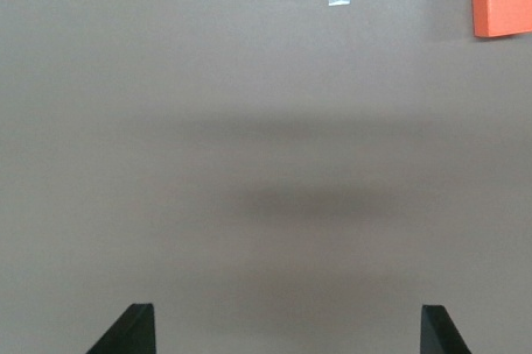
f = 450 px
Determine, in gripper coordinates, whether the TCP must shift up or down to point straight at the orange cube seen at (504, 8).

Shift up.

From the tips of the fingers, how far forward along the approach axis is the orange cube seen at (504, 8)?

311 mm from the fingertips.

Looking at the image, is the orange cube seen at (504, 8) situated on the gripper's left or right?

right

